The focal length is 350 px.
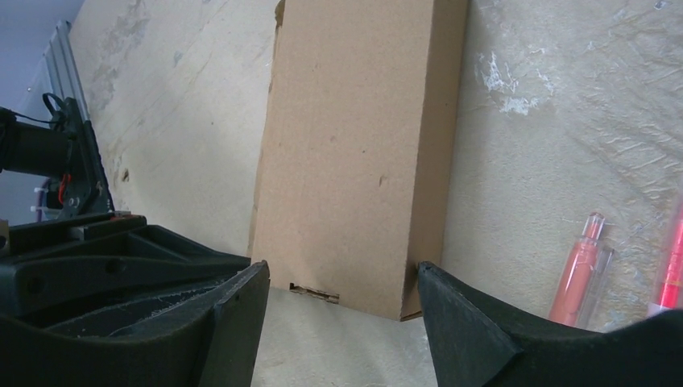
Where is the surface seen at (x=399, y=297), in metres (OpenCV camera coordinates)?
(0.021, 0.041, 0.144)

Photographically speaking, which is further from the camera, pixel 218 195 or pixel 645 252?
pixel 218 195

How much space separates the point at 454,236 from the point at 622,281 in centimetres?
7.2

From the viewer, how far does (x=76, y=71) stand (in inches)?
21.14

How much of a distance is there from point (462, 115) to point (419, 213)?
0.071 m

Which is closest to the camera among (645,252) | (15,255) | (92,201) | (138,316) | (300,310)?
(645,252)

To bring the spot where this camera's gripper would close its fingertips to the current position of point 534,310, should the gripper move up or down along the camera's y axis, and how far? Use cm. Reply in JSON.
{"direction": "down", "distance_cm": 2.6}

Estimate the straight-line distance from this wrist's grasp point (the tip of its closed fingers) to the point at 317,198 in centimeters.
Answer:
3.8

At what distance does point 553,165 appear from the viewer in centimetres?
16.4

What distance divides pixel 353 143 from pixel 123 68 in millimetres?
426

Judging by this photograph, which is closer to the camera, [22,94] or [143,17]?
[143,17]

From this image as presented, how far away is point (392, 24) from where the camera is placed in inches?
6.38

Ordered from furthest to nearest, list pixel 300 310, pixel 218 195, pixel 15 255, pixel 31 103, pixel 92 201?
pixel 31 103 > pixel 92 201 > pixel 218 195 > pixel 300 310 > pixel 15 255

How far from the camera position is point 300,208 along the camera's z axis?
0.582 feet

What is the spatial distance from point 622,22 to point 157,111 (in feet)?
1.308

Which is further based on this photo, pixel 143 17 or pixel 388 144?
pixel 143 17

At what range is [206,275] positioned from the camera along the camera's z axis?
212 millimetres

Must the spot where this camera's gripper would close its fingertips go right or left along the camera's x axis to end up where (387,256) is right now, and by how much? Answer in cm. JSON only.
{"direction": "right", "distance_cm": 1.9}

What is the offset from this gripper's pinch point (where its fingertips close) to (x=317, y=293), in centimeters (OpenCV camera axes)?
(-1.2, 1.9, 1.8)

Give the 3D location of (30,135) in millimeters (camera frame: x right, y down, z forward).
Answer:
(-384, -76, 417)

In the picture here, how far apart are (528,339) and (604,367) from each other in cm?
1.6

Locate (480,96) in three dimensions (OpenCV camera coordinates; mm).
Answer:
(71, -55, 187)

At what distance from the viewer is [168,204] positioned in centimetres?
34.0

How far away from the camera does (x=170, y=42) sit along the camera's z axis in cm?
38.4

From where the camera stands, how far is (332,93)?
176 mm

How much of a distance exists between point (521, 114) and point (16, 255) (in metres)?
0.260

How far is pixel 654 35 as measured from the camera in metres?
0.149
